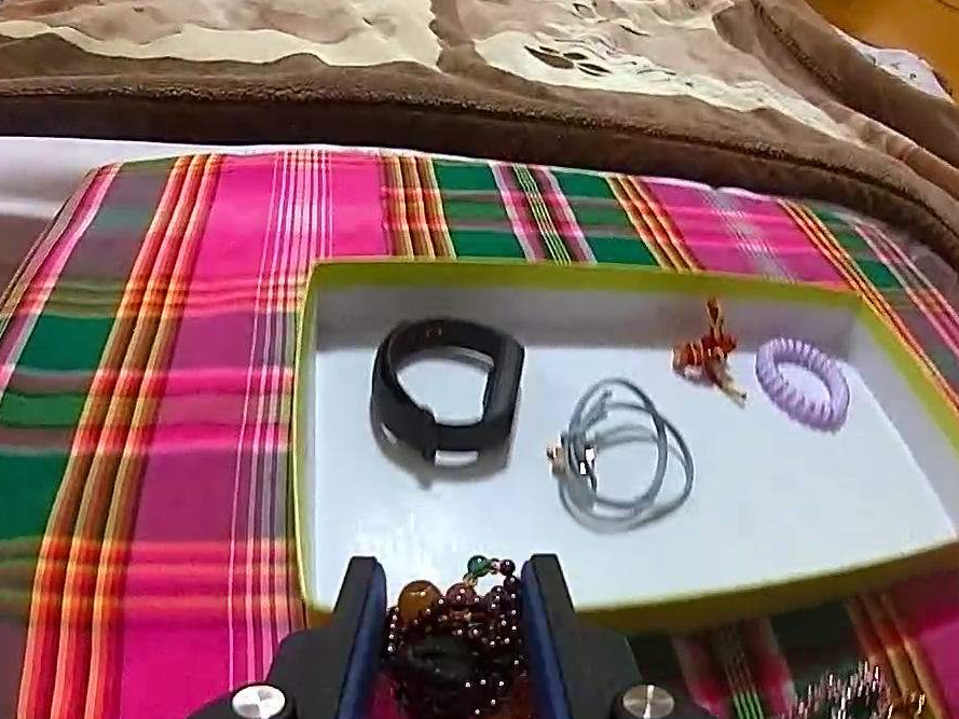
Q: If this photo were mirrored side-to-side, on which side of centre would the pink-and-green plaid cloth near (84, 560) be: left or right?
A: Right.
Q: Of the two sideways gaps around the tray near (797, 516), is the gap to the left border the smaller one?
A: No.
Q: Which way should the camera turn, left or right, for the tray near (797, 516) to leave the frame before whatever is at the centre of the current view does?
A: Left.
